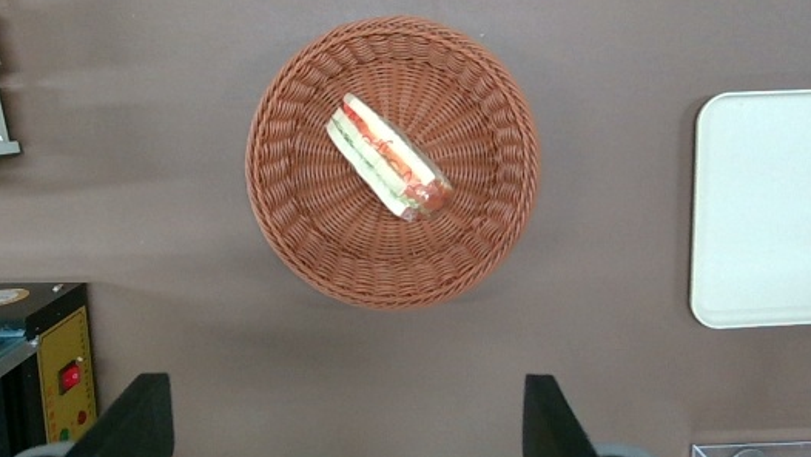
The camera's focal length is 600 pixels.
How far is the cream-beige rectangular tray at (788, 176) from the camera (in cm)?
65.9
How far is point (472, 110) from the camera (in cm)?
60.5
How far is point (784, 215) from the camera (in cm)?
64.6
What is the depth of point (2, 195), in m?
0.629
